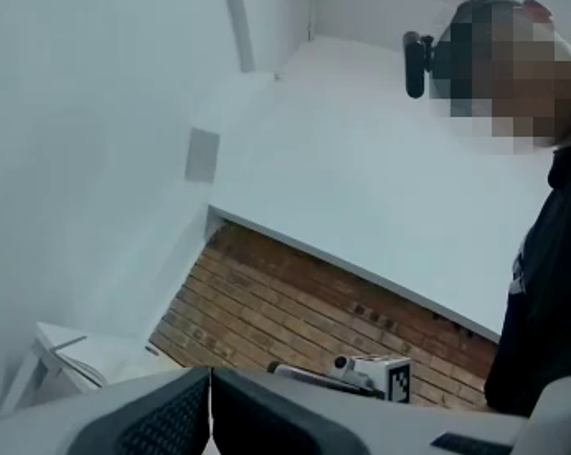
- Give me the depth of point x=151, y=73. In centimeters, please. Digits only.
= 68.6
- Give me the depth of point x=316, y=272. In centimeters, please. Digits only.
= 108.4
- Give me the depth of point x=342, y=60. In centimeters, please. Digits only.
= 159.4
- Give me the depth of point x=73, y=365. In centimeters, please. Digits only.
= 33.9
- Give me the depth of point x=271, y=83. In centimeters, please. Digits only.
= 128.0
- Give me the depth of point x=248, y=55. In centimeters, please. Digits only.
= 113.3
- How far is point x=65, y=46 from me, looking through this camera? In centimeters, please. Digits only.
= 38.5
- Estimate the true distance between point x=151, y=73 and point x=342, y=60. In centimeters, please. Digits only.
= 137.1
